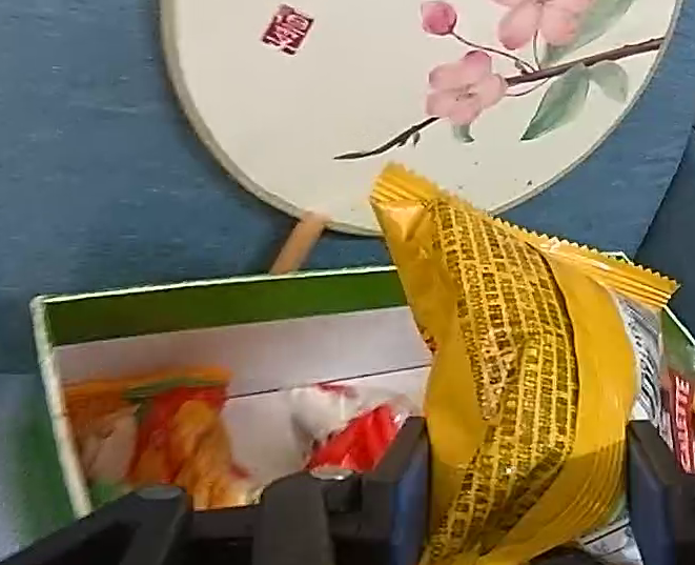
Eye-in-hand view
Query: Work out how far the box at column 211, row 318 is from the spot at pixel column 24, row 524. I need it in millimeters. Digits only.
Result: 99
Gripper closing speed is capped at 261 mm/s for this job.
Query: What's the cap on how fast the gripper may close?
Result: 261 mm/s
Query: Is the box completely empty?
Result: No, there are packets in it.
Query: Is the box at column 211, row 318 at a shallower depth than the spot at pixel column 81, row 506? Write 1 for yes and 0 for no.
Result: 0
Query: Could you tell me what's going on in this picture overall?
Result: A dark gripper is holding a wrapped packet in shiny yellow packaging covered with dense dark print. Behind it is an open box with a green edge and a few other colourful packets in it. A pale round fan painted with pink blossoms stands against a blue background.
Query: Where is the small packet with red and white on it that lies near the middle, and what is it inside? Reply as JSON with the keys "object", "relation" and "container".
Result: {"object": "red and white packet", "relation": "in", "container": "open box"}
